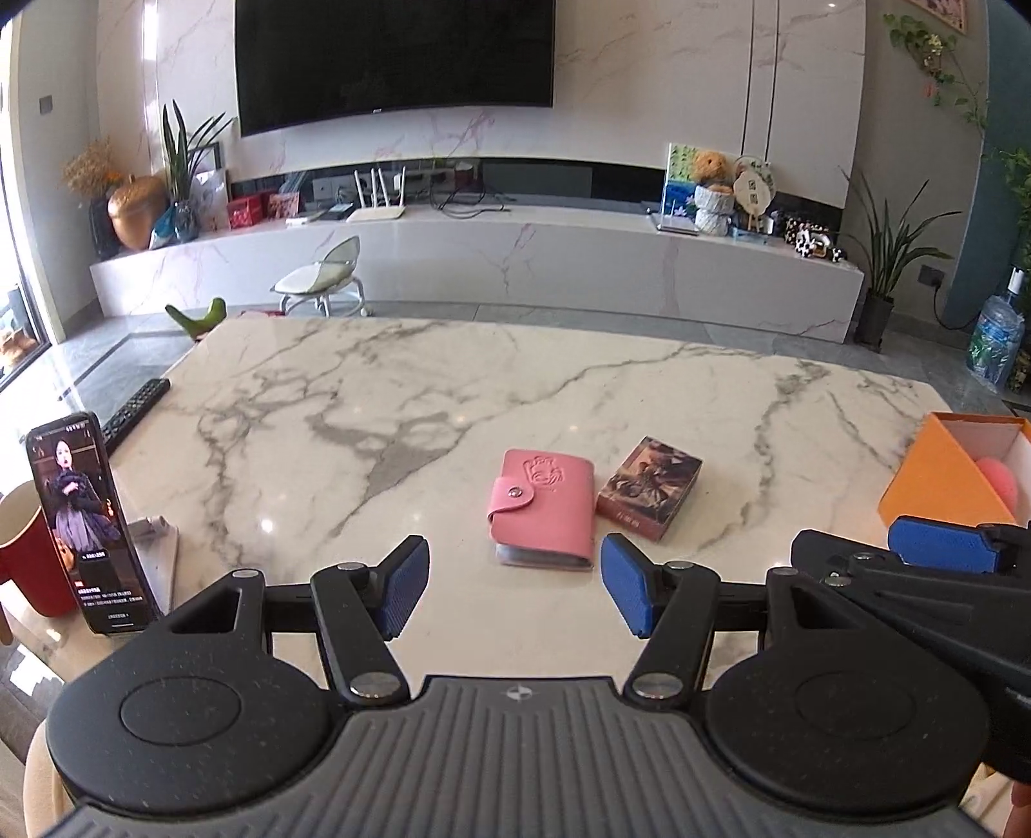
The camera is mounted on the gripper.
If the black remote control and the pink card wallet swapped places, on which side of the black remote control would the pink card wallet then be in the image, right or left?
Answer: left
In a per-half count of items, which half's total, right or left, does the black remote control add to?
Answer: left
